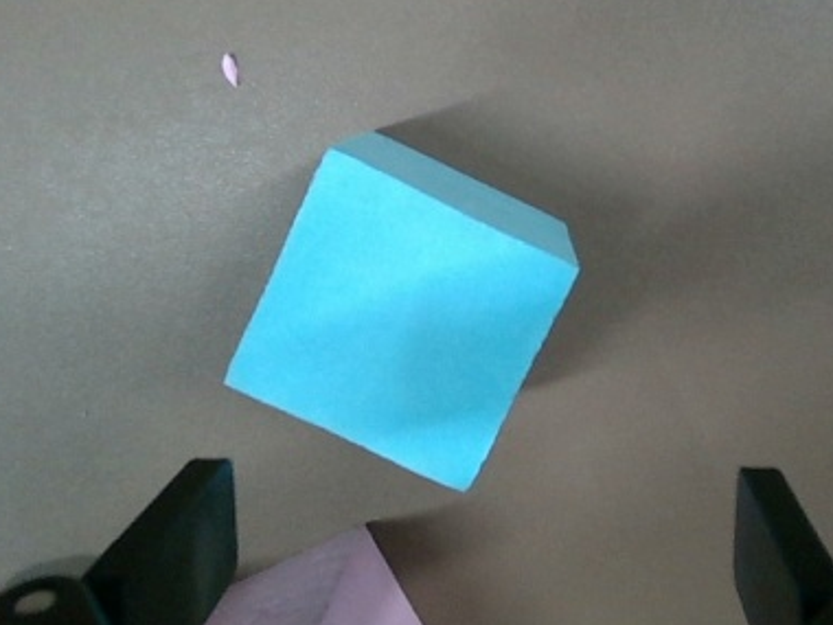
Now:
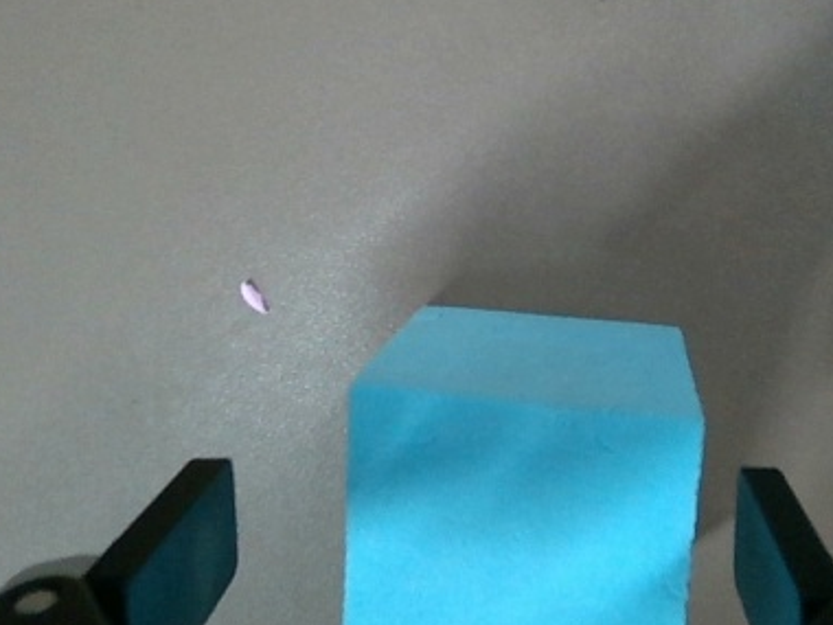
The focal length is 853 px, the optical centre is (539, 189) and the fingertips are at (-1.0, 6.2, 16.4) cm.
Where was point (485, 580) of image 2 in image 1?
[370, 329]
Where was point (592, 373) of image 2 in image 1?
[502, 216]
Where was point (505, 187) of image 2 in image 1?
[475, 62]
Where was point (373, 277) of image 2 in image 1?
[339, 92]
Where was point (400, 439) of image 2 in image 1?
[348, 202]
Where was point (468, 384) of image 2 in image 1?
[414, 182]
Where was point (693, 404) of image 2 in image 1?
[572, 258]
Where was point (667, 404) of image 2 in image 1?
[554, 250]
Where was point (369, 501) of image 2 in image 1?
[305, 241]
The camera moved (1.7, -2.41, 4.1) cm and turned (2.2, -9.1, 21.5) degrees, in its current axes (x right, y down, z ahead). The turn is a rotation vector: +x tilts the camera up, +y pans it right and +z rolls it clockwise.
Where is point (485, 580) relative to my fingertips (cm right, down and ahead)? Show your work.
In image 1: (370, 329)
Lens distortion: small
Without the rotation = (370, 329) rotated by (-2.2, 9.1, -21.5) degrees = (572, 387)
Parallax in y = 387 - 580 = -193 px
Pixels from centre = 387 - 189 = 198 px
Depth = (focal length * move down - pixels from centre * move ahead) / parallax = (853 * (-2.41) - 198 * 4.1) / (-193) = (-2055.73 - 811.8) / (-193) = -2867.53 / (-193) = 14.9 cm
Right of the camera = (x - centre x) * depth / focal length = (485 - 539) * 14.9 / 853 = -0.9 cm
Down from the camera = (y - centre y) * depth / focal length = (580 - 189) * 14.9 / 853 = 6.8 cm
Offset = (right, down, depth) - fingertips = (-0.9, 6.8, 14.9) - (-1.0, 6.2, 16.4) = (0.1, 0.6, -1.5) cm
Between the fingers? yes
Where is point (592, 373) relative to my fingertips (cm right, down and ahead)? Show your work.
In image 1: (502, 216)
Lens distortion: small
Without the rotation = (502, 216) rotated by (-2.2, 9.1, -21.5) degrees = (654, 235)
Parallax in y = 235 - 373 = -138 px
Pixels from centre = 235 - 189 = 46 px
Depth = (focal length * move down - pixels from centre * move ahead) / parallax = (853 * (-2.41) - 46 * 4.1) / (-138) = (-2055.73 - 188.6) / (-138) = -2244.33 / (-138) = 16.3 cm
Right of the camera = (x - centre x) * depth / focal length = (592 - 539) * 16.3 / 853 = 1.0 cm
Down from the camera = (y - centre y) * depth / focal length = (373 - 189) * 16.3 / 853 = 3.5 cm
Offset = (right, down, depth) - fingertips = (1.0, 3.5, 16.3) - (-1.0, 6.2, 16.4) = (2.0, -2.7, -0.1) cm
Between the fingers? no
